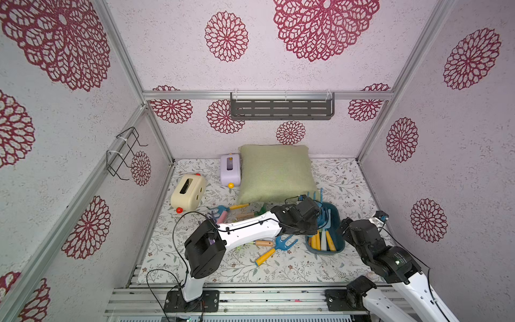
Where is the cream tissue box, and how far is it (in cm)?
(188, 193), 95.9 cm
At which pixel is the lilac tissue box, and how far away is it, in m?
(230, 163), 1.085 m
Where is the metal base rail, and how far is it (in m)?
(298, 302), 0.763 m
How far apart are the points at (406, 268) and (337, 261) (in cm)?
40.2
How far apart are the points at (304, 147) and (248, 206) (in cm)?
50.8
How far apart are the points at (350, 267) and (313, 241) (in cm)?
18.3
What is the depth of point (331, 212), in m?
0.960
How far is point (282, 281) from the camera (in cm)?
80.6
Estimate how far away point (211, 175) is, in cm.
116.3
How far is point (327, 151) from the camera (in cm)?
126.0
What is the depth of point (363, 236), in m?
0.545
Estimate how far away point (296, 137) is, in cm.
118.2
